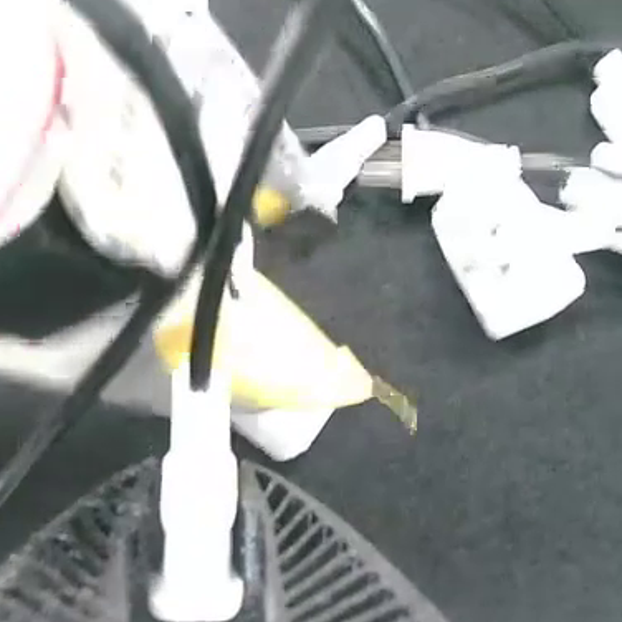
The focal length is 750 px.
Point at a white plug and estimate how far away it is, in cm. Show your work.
Position in the image: (197, 589)
Edges: (161, 493), (237, 493)
Size in the image = 237 - 161 = 76 px
Real size ≈ 1.2 cm
Depth = focal length · real size / size in the image = 750 · 1.2 / 76 = 11.8 cm
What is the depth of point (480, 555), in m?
0.229
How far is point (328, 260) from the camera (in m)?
0.243
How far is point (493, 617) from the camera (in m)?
0.224
